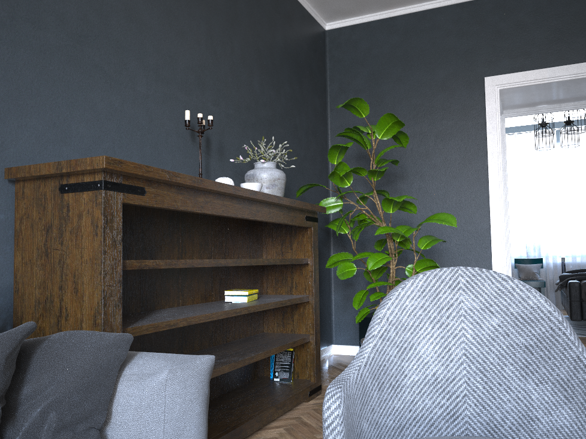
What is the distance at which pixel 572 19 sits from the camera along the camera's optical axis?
4077mm

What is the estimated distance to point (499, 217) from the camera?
164 inches

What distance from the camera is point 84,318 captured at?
1700mm

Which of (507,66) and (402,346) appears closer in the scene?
(402,346)

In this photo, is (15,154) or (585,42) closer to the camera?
(15,154)

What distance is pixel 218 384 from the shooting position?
2933mm

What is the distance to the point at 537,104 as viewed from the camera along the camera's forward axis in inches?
193

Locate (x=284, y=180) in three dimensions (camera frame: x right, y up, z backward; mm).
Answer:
(-52, 224, -3061)

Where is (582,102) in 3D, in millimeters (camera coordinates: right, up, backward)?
(2625, 1067, -4828)

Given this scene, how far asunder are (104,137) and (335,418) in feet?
5.61

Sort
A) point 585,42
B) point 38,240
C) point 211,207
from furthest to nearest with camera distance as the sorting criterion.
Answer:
point 585,42
point 211,207
point 38,240

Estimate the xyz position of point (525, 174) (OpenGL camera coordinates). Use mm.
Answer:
(3631, 703, -8308)

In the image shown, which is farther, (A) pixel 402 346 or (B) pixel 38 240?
(B) pixel 38 240

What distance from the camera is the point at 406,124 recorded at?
4.56 m

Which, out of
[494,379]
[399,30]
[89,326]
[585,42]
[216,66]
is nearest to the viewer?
[494,379]

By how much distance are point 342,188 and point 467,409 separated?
3.56 m

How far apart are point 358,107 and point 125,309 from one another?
6.81ft

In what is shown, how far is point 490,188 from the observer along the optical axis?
421cm

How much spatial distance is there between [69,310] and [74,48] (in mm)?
1096

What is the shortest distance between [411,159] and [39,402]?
3855 mm

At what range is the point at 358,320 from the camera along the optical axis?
3.44 meters

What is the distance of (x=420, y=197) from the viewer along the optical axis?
176 inches

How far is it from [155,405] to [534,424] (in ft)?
2.88
